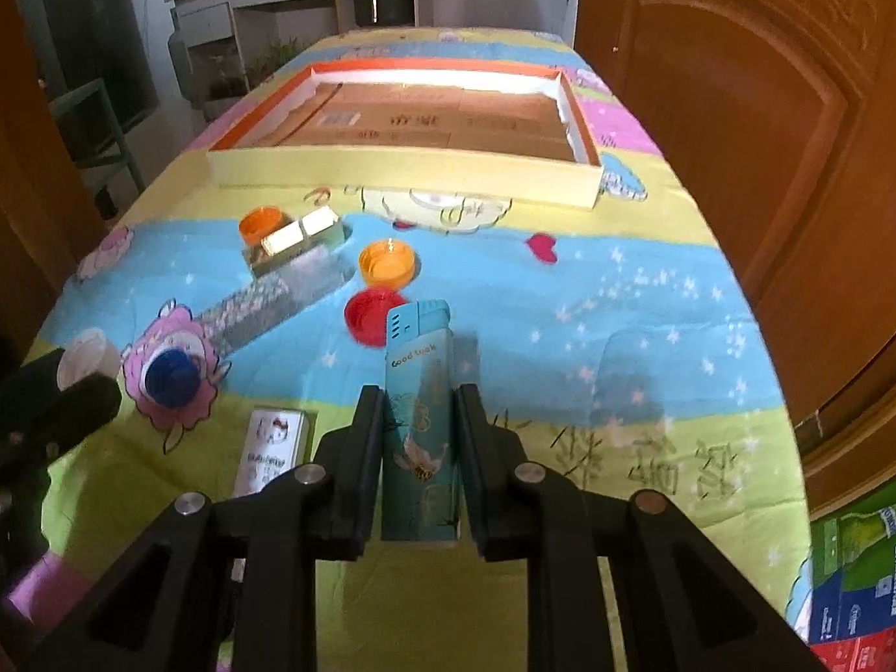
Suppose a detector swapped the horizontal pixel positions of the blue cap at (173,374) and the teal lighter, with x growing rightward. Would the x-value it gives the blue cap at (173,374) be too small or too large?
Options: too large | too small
too large
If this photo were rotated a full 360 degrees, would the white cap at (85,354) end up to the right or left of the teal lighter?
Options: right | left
left
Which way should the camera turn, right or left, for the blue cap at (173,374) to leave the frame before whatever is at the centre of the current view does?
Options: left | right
right
